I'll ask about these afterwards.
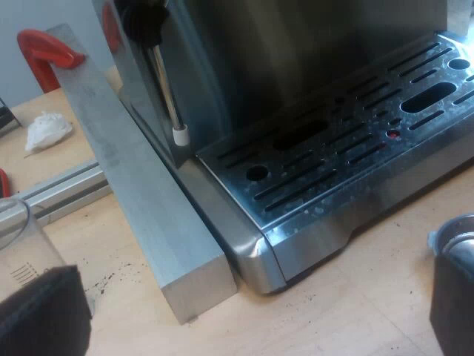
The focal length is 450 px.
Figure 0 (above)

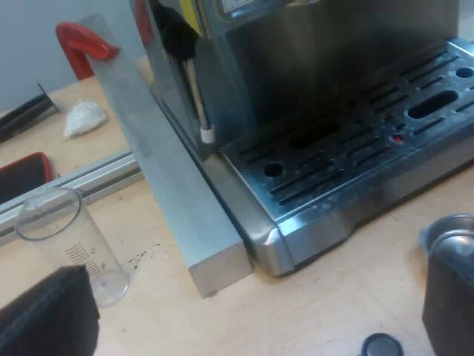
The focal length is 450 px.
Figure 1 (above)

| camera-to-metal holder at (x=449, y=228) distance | 0.368 m |
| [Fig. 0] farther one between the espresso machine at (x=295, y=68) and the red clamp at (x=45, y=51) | the red clamp |
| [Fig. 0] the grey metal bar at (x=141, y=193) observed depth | 0.380 m |
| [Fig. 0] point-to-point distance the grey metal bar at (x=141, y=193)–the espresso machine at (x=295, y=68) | 0.175 m |
